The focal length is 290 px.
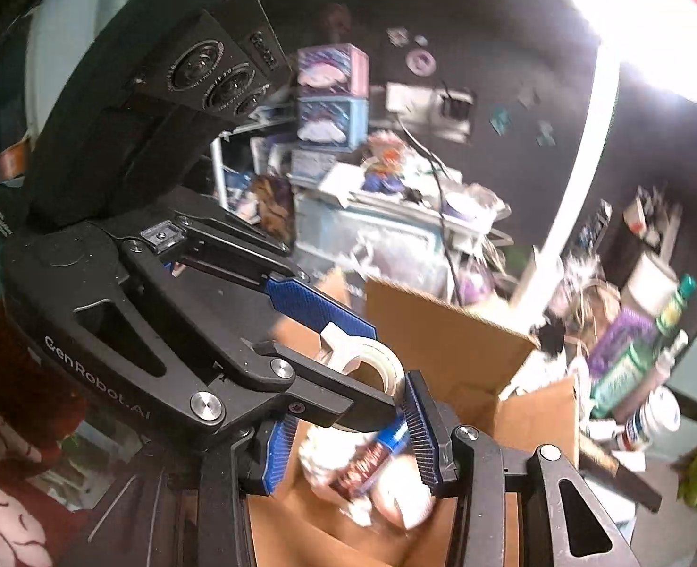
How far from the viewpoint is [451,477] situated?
0.201 feet

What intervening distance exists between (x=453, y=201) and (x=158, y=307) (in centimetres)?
36.8

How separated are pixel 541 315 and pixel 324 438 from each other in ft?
1.173

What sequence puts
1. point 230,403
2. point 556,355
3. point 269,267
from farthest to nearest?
point 556,355
point 269,267
point 230,403

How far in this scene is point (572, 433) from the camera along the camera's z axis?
0.385ft

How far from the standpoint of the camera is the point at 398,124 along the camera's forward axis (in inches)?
19.51

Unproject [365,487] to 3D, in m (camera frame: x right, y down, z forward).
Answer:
(0.013, 0.161, 0.189)

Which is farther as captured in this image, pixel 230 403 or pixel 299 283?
pixel 299 283

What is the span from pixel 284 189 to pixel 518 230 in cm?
43.3

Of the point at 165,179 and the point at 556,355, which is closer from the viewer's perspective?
the point at 165,179

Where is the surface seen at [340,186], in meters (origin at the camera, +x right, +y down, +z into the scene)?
(-0.012, -0.137, 0.395)

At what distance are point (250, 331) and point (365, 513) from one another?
0.966ft

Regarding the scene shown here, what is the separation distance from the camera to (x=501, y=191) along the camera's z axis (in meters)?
0.456

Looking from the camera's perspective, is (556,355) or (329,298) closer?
(329,298)

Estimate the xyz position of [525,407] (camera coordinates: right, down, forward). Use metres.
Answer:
(0.129, 0.087, 0.168)

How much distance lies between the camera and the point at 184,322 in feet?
0.222

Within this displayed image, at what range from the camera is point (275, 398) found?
0.234 ft

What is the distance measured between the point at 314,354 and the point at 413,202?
0.277 m

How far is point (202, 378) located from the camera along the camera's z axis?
0.068 meters

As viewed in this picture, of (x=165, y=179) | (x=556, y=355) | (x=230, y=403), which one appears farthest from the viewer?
(x=556, y=355)

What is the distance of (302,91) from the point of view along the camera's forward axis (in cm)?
38.2

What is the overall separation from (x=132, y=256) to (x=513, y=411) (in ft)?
0.783

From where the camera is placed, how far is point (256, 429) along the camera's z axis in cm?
6.9
